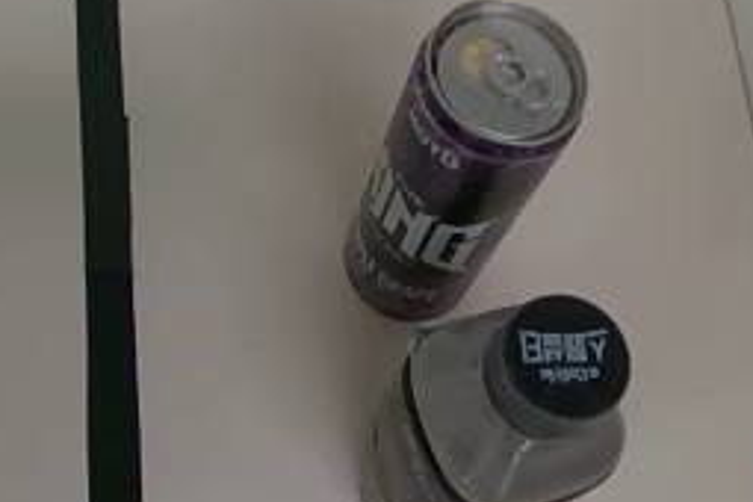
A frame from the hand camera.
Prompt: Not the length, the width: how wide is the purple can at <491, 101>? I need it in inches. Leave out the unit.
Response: 2.1

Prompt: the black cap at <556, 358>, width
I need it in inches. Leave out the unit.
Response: 1.6

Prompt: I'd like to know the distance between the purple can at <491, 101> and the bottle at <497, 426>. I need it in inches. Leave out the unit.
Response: 4.1

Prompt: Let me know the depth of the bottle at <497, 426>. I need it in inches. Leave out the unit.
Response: 13.5

